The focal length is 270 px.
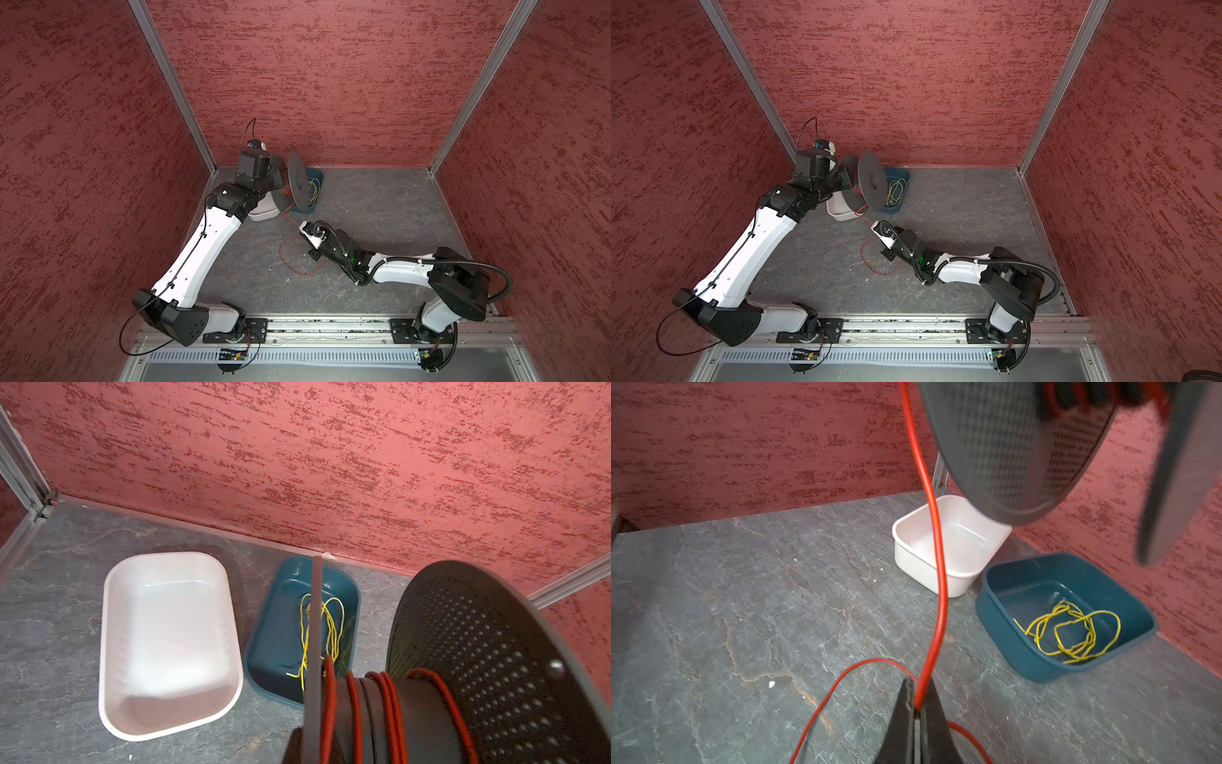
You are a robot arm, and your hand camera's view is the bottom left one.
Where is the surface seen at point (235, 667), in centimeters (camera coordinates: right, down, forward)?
(-9.8, 12.4, 37.3)

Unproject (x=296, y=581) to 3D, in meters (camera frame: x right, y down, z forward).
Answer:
(-0.017, 0.017, 0.539)

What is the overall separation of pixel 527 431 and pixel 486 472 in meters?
0.07

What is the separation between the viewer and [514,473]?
45.0 cm

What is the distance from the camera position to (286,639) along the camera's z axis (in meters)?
0.47

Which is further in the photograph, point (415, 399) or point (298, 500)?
point (298, 500)

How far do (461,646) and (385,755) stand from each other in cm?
5.2

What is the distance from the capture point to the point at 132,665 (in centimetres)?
38.7

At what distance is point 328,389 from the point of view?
1.202 feet

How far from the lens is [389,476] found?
1.525 ft

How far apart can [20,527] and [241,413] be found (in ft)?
1.43

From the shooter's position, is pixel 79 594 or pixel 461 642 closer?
pixel 461 642

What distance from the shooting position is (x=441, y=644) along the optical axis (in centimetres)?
12.5

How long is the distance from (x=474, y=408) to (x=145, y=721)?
23.52 inches

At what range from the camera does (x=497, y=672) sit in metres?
0.09

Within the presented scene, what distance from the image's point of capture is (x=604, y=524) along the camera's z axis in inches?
21.13

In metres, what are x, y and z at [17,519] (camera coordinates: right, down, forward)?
(-0.505, -0.086, 0.487)

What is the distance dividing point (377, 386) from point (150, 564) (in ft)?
1.33

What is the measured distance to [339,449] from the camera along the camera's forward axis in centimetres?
43.2

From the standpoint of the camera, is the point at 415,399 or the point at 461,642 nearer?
the point at 461,642

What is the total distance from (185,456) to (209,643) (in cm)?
29.0

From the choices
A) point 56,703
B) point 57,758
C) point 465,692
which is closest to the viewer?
point 465,692

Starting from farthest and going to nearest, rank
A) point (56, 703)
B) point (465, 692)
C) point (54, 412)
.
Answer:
1. point (54, 412)
2. point (56, 703)
3. point (465, 692)
